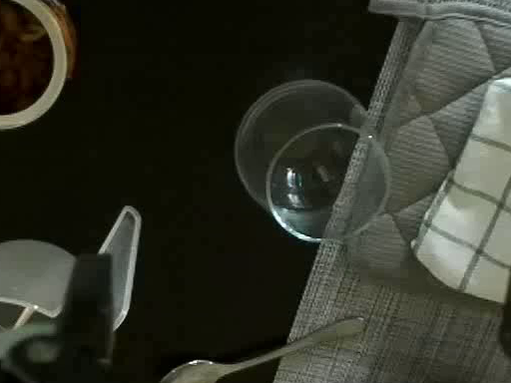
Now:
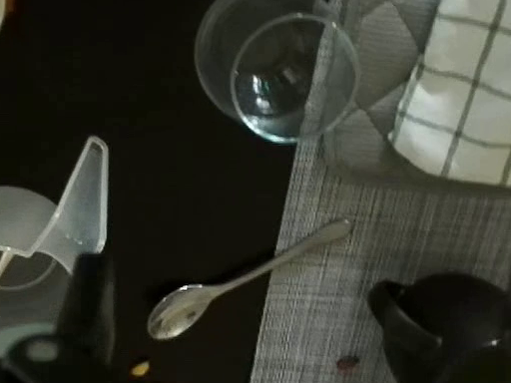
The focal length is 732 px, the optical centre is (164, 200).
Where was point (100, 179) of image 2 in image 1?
[130, 247]
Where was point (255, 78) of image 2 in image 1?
[289, 172]
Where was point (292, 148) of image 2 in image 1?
[316, 245]
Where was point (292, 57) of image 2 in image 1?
[328, 157]
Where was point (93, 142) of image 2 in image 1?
[128, 211]
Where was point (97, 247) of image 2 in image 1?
[120, 316]
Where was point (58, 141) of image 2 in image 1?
[96, 210]
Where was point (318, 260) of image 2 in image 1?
[329, 354]
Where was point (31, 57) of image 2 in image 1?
[81, 124]
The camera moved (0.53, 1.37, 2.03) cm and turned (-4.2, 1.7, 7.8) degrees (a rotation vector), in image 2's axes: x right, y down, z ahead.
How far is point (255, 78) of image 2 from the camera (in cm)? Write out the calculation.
In image 1: (289, 172)
Lens distortion: small
Without the rotation = (289, 172) rotated by (4.2, -1.7, -7.8) degrees = (259, 103)
Disparity in y = 103 - 78 = 25 px
Pixels from centre = 103 - 200 = -97 px
Depth = (focal length × move down - pixels from centre × move ahead) / disparity = (732 × 1.37 - (-97) × 2.03) / 25 = (1002.84 - (-196.91)) / 25 = 1199.75 / 25 = 48.0 cm
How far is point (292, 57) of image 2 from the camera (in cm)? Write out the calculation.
In image 1: (328, 157)
Lens distortion: small
Without the rotation = (328, 157) rotated by (4.2, -1.7, -7.8) degrees = (296, 83)
Disparity in y = 83 - 57 = 26 px
Pixels from centre = 83 - 200 = -117 px
Depth = (focal length × move down - pixels from centre × move ahead) / disparity = (732 × 1.37 - (-117) × 2.03) / 26 = (1002.84 - (-237.51)) / 26 = 1240.35 / 26 = 47.7 cm
